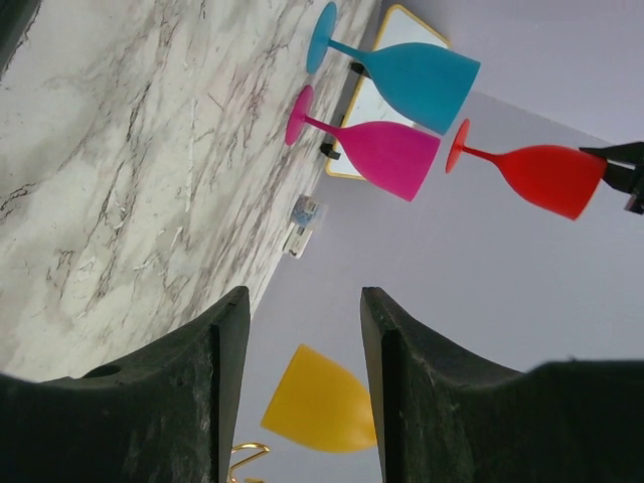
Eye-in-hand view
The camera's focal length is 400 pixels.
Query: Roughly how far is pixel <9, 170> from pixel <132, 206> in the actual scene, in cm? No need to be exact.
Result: 8 centimetres
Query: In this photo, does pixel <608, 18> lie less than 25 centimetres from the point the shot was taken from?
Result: nope
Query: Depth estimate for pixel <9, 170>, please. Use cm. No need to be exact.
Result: 14 centimetres
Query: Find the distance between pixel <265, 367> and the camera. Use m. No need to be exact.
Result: 0.84 metres
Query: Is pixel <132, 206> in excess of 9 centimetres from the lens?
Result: yep
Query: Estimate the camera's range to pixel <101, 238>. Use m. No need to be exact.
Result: 0.21 metres
